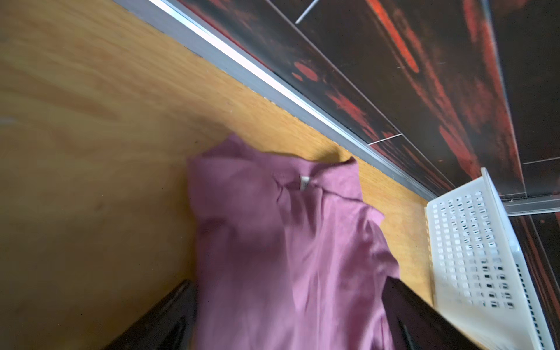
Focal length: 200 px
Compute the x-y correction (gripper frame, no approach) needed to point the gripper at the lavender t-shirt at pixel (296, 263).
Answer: It's 0.9 centimetres right and 2.7 centimetres down.
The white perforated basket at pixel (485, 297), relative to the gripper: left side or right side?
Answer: Easy: right.
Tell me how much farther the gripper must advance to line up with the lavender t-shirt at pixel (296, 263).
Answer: Close to 3.6 centimetres.
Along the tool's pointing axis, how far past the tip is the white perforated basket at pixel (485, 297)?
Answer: 10.4 centimetres forward.
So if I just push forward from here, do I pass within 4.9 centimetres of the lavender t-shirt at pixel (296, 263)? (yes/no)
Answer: yes
